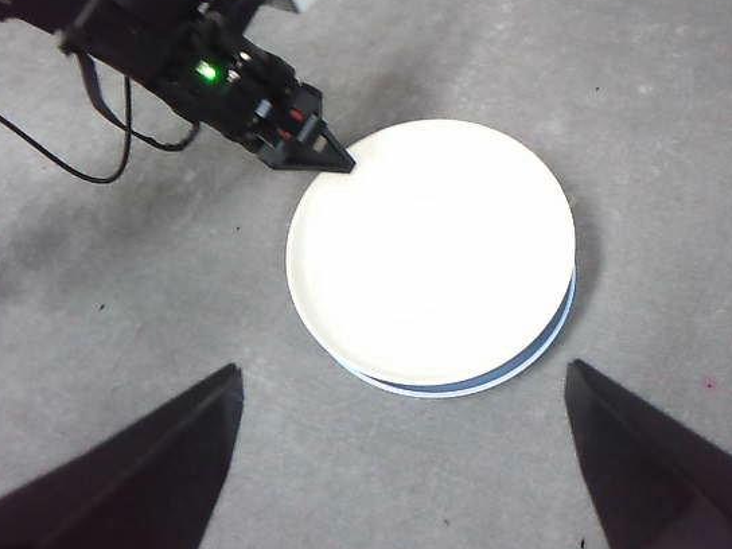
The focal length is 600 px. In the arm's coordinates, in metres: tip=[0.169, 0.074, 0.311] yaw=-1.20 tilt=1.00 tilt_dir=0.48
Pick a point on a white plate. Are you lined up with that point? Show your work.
White plate: pixel (429, 259)
Where the gripper would land, going straight down: below the picture
Error right in the picture ≈ -0.022 m
Error up in the picture ≈ 0.191 m
Picture right, in the arm's axes = (cos(yaw), sin(yaw)) = (cos(-1.20), sin(-1.20)) = (0.362, -0.932)
Picture up, in the arm's axes = (-sin(yaw), cos(yaw)) = (0.932, 0.362)
Move = error right × picture right + error up × picture up = -0.022 × (0.362, -0.932) + 0.191 × (0.932, 0.362) = (0.170, 0.090) m
New position = tip + move = (0.169, 0.074) + (0.170, 0.090) = (0.339, 0.164) m
Distance to move = √(0.170² + 0.090²) = 0.192 m
Lined up (within 0.02 m)? 0.192 ≥ 0.02, so no
